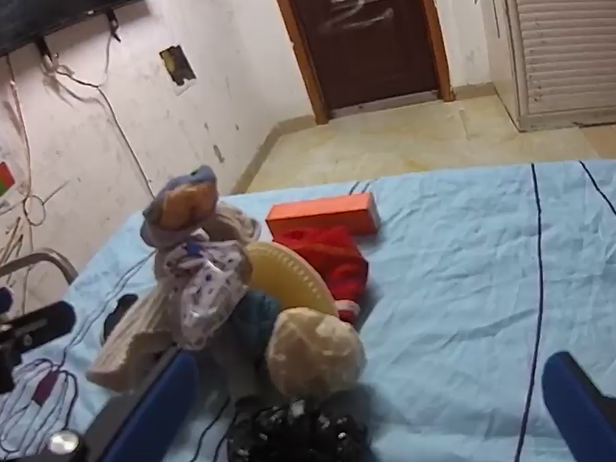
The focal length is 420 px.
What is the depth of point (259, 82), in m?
2.498
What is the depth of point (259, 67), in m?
2.439
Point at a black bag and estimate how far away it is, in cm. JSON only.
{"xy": [301, 452], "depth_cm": 16.5}
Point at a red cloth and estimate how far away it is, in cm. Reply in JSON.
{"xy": [331, 260], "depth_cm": 27.9}
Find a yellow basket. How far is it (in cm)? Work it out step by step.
Position in the image: (291, 280)
Opposite edges: (244, 251), (338, 313)
Span in pixels = sqrt((338 - 244)^2 + (313 - 251)^2) = 113 px
True span ≈ 6.4 cm
Distance from the camera = focal length * true span / span in pixels = 420 * 6.4 / 113 = 23.8 cm
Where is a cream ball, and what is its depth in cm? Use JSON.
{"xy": [314, 354], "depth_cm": 19.7}
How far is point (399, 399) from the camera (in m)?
0.210
